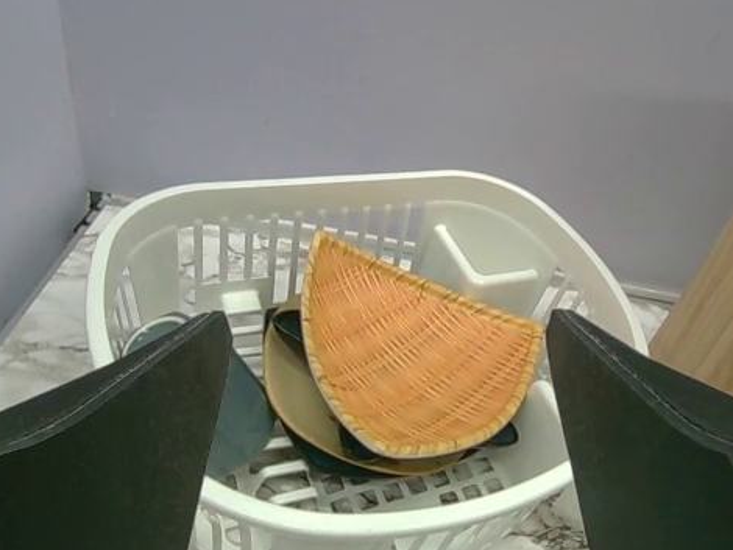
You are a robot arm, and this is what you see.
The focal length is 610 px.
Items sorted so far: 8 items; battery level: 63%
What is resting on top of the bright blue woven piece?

The woven piece is orange, not blue, and nothing is resting on it.

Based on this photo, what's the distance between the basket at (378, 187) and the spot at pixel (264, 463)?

26.1 centimetres

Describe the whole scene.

A white plastic basket with slotted sides sits on a marble-patterned surface in front of a plain grey wall. Inside it are an orange woven fan-shaped piece with a yellowish rim, a tan and dark dish-like item beneath it, and a grey-green cup-like container on the left. Two dark gripper jaws come in from the left and right edges.

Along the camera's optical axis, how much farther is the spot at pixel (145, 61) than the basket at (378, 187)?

8.7 centimetres

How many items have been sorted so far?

8 items

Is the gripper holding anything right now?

No, the gripper's two dark jaws are open with nothing held between them.

